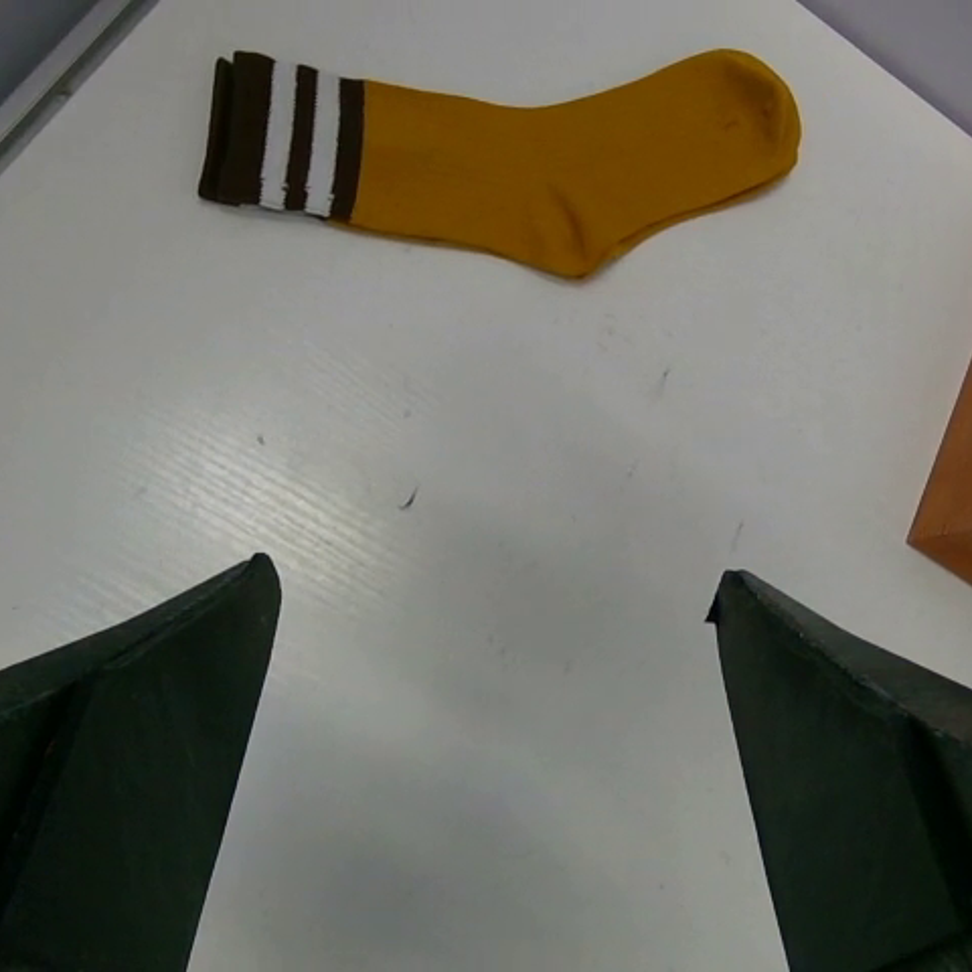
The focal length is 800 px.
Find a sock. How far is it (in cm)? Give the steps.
Pixel: (555, 187)
Edge pixels: (205, 165), (794, 163)
Size in the image = √((794 − 205)² + (165 − 163)²) = 589 px
Physical size ≈ 30.4 cm
Depth = focal length × physical size ÷ size in the image = 800 × 30.4 ÷ 589 = 41.3 cm
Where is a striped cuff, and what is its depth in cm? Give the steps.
Pixel: (284, 142)
Edge pixels: (211, 124), (361, 147)
Size in the image = √((361 − 211)² + (147 − 124)²) = 152 px
Physical size ≈ 6.7 cm
Depth = focal length × physical size ÷ size in the image = 800 × 6.7 ÷ 152 = 35.3 cm
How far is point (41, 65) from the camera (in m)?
0.363
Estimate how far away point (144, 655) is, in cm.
9.9
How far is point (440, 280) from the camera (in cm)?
38.0
